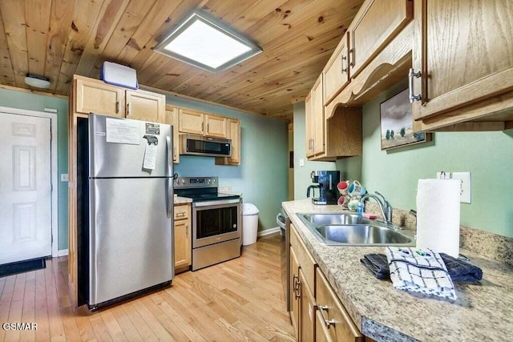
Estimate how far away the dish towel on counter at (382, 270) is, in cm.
67.1
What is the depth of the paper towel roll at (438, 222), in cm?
79.1
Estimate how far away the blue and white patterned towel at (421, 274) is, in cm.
61.7
